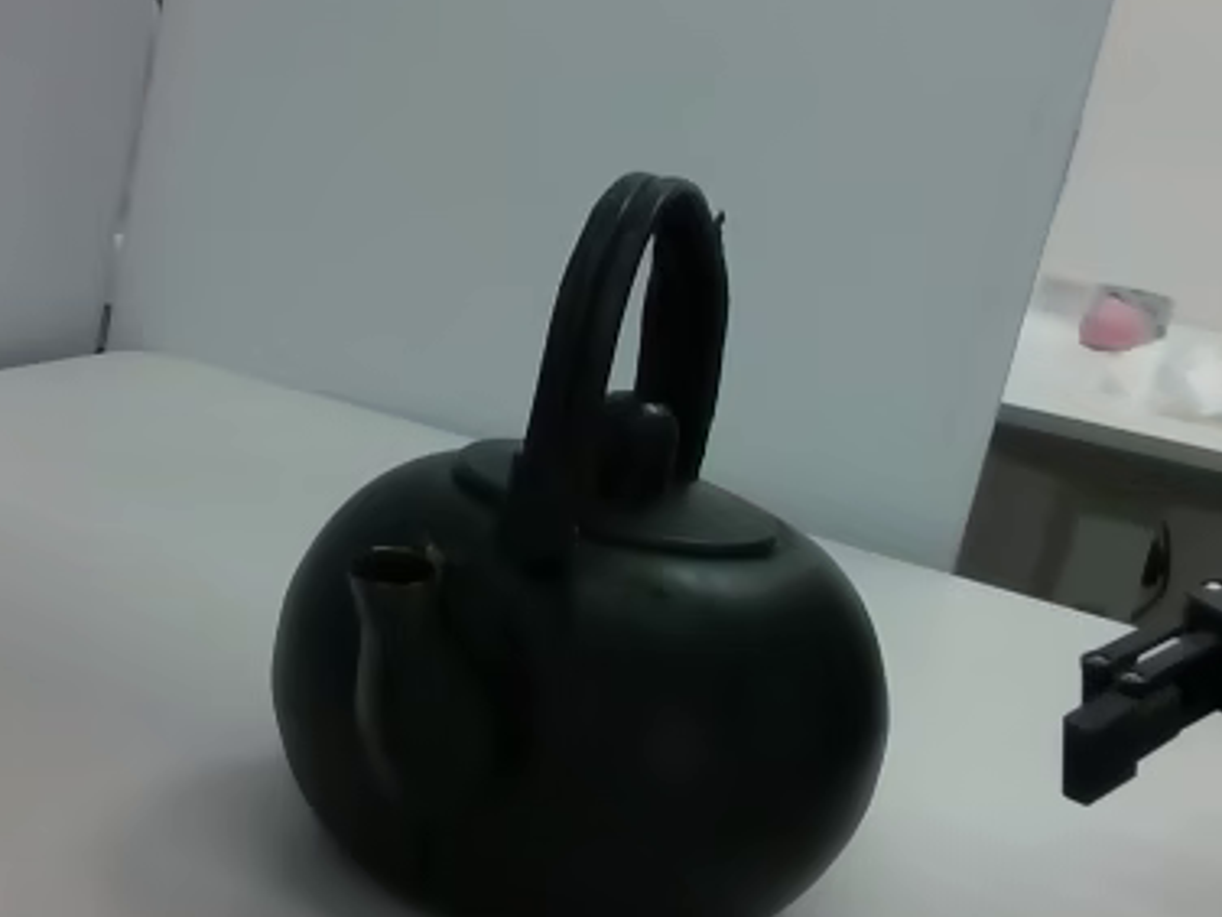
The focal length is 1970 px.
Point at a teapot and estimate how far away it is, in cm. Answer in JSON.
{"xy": [580, 687], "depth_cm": 37.6}
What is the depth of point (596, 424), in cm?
38.7
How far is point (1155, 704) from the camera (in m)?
0.393
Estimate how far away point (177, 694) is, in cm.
50.5
